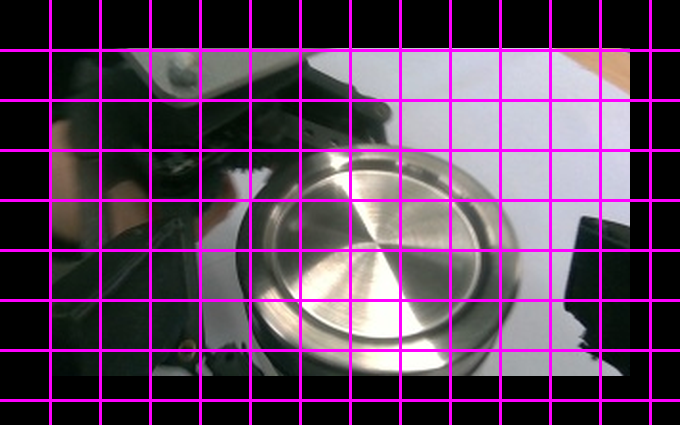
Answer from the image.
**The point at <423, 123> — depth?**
about 38.9 cm

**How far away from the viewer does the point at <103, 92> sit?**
about 10.6 cm

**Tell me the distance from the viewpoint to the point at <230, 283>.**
about 29.2 cm

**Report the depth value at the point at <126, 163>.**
about 11.2 cm

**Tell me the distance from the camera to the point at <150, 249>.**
about 8.3 cm

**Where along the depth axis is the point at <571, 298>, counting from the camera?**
about 10.4 cm

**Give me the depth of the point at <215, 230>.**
about 32.1 cm

